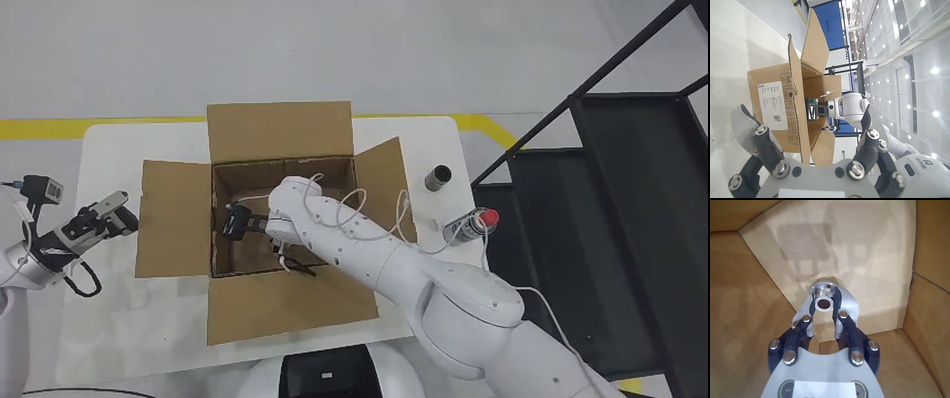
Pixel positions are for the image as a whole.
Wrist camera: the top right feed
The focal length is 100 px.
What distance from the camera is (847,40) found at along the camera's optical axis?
10.539ft

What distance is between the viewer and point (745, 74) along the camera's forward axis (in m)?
0.243

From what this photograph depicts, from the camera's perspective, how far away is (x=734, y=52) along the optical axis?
0.713ft

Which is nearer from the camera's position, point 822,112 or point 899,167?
point 822,112

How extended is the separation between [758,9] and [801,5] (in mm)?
2072

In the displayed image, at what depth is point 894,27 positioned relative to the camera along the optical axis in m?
4.197

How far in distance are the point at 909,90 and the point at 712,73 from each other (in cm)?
585.8

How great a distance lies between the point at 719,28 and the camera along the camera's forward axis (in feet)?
0.595

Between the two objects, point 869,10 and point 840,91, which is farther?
point 869,10

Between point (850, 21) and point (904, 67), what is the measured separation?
127.00 inches

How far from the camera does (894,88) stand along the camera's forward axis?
17.017 ft

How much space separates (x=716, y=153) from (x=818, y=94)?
35.3cm

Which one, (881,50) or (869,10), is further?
(881,50)

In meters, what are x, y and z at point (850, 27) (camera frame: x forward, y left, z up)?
(4.826, -0.992, 3.411)

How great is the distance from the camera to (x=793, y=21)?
6.611ft

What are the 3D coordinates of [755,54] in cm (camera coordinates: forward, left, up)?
(28.4, 23.1, 14.1)

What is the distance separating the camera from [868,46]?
210.84 inches
